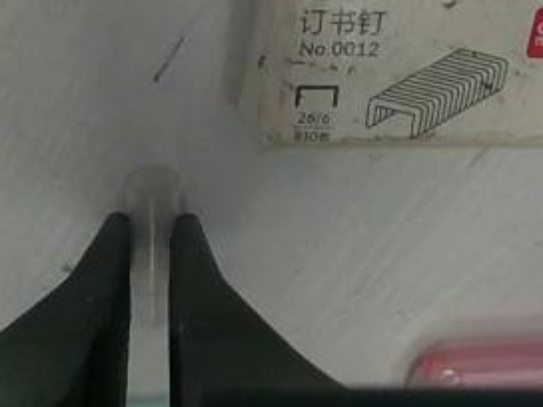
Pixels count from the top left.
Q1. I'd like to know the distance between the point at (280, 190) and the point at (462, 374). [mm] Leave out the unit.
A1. 59

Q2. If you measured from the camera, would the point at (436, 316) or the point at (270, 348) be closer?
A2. point at (270, 348)

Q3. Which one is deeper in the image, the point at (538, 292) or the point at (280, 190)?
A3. point at (538, 292)

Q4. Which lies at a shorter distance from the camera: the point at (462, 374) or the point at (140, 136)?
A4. point at (140, 136)

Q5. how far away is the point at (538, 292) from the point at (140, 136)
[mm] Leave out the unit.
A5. 93

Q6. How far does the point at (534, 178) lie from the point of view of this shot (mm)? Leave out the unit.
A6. 159

